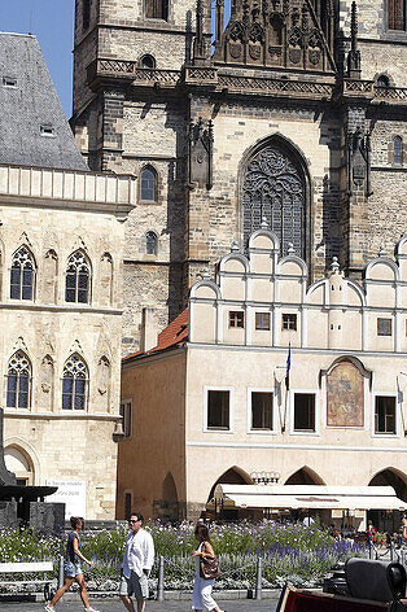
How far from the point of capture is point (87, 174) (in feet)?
155

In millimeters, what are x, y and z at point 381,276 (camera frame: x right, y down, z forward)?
(5950, -975, 49629)

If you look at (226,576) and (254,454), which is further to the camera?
(254,454)

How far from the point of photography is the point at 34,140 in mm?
49955

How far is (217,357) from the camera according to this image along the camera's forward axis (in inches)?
1868

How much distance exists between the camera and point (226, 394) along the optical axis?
47344mm

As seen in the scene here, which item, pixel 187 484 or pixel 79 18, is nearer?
pixel 187 484

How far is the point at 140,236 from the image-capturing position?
56282 millimetres

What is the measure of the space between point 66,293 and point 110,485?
6.08 m

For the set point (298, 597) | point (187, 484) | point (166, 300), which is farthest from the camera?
point (166, 300)

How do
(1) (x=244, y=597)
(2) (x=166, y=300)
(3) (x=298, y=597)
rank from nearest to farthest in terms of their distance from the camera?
(3) (x=298, y=597) < (1) (x=244, y=597) < (2) (x=166, y=300)

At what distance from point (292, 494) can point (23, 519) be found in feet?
70.0

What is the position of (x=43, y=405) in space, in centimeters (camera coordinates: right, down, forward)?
(-490, 303, 4595)

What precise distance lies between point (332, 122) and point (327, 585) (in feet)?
174

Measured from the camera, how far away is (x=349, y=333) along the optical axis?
48727 mm

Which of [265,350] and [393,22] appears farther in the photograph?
[393,22]

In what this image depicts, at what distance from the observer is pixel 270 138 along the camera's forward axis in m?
58.9

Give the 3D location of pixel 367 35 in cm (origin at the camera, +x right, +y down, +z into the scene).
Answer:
(684, -1127, 6169)

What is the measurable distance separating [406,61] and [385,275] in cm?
1521

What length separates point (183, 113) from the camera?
58.2 m

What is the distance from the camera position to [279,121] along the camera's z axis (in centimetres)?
5900

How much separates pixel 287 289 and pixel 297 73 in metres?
14.3

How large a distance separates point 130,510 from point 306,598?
155 ft
